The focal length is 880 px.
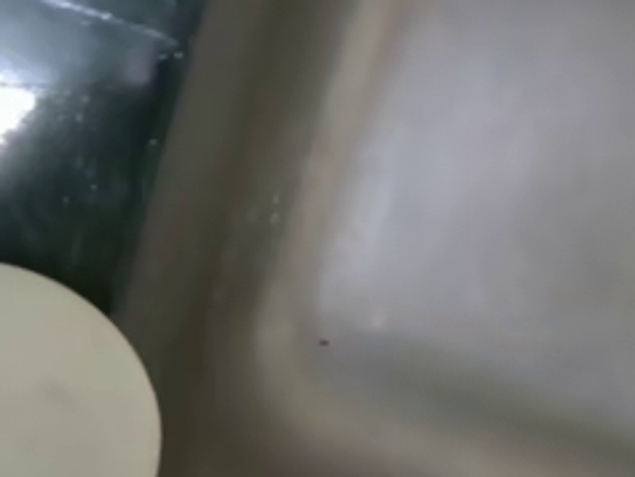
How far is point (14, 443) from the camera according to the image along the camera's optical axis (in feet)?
0.313

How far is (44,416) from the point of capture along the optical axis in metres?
0.104

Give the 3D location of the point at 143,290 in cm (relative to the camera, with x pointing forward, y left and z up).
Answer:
(14.6, 3.0, -0.9)

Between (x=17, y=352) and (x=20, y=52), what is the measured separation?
4.5 centimetres

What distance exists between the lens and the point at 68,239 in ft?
0.449

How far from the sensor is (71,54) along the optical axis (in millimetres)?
126

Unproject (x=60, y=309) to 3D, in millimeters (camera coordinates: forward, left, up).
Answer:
(130, 39, -11)

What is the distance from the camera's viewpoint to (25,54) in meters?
0.126

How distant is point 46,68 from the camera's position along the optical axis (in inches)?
4.98

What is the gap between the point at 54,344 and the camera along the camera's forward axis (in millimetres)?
119

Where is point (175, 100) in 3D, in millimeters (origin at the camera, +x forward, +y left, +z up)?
(128, 21, 20)

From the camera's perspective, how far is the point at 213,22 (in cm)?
12.8

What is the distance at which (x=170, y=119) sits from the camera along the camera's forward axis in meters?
0.129
